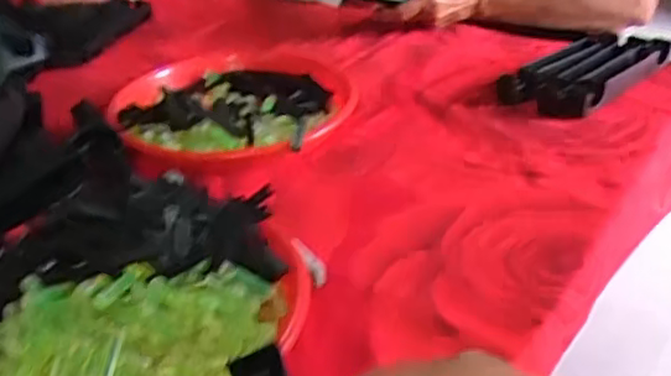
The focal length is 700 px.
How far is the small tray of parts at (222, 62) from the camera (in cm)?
71.8
